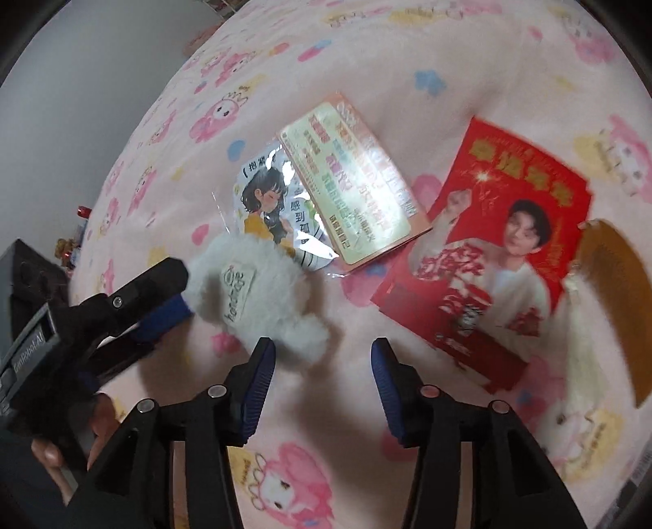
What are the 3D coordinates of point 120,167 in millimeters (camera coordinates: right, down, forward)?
(-477, -260, 404)

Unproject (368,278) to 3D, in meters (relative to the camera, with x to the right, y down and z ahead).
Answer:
(0.024, 0.000, 0.134)

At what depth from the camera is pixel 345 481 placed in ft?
0.340

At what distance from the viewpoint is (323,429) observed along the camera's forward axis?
0.119 metres

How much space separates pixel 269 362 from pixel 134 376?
0.701 ft

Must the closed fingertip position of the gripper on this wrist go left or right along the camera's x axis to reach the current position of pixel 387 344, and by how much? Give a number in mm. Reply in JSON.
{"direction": "right", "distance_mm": 29}

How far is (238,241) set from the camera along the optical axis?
0.130 meters

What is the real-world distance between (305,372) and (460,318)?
0.087 metres

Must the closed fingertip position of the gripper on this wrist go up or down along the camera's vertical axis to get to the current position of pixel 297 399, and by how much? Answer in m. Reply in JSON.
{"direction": "down", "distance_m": 0.033}

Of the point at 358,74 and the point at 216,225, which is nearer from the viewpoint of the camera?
the point at 358,74

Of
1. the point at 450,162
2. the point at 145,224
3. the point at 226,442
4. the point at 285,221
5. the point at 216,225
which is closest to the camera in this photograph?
the point at 226,442

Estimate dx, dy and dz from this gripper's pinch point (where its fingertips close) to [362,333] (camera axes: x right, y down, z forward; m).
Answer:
(0.019, -0.007, 0.000)

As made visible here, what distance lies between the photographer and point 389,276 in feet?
0.422

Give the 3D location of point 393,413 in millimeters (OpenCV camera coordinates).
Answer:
(25, 48, 77)

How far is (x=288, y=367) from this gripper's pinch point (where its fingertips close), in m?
0.026

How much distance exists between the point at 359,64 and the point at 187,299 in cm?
19.0

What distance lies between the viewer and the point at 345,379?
125 millimetres

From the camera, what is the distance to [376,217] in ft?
0.427

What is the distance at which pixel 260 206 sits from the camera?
16.1 cm

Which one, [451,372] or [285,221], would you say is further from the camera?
[285,221]

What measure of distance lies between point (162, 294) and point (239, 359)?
0.070 metres

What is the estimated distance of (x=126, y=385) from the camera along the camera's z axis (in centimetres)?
20.2

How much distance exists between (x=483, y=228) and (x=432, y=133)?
6.2 centimetres

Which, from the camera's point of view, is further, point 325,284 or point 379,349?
point 325,284

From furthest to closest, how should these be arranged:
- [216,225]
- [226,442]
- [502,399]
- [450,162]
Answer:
[216,225] → [450,162] → [502,399] → [226,442]

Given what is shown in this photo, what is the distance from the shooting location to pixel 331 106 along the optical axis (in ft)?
0.441

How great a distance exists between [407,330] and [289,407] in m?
0.080
